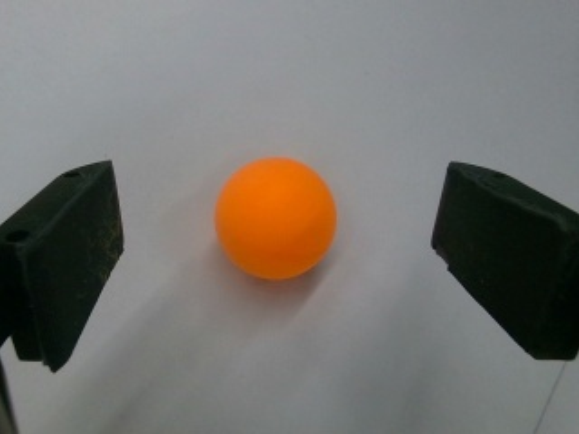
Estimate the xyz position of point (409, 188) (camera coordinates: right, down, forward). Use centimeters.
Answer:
(5.0, -1.2, 17.0)

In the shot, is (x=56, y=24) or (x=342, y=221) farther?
(x=56, y=24)

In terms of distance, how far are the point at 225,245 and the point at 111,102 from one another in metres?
0.095

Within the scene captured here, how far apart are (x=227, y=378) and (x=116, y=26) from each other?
174 mm

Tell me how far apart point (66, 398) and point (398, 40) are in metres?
0.221

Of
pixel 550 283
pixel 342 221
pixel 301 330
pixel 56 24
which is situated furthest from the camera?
pixel 56 24

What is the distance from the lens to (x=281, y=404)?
122 millimetres

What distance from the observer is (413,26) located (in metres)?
0.223

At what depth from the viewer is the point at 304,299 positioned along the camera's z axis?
0.139 meters

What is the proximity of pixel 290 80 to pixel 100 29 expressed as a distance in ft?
0.321

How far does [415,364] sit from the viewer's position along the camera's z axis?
0.444ft

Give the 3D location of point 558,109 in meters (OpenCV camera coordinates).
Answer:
(0.134, -0.054, 0.210)

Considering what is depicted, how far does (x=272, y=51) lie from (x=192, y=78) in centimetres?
4.4

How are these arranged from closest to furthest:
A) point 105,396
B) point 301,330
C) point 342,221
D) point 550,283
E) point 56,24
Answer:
1. point 550,283
2. point 105,396
3. point 301,330
4. point 342,221
5. point 56,24

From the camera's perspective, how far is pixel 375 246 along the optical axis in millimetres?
154

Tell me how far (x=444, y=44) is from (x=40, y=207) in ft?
0.715

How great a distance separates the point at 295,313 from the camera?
13.6cm

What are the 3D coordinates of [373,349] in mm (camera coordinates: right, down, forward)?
(28, 45, 135)

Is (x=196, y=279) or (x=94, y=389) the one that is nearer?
(x=94, y=389)

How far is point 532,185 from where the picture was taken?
0.599ft

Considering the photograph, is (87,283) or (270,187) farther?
(270,187)

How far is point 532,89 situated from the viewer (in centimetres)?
21.4

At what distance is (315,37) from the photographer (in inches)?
8.10
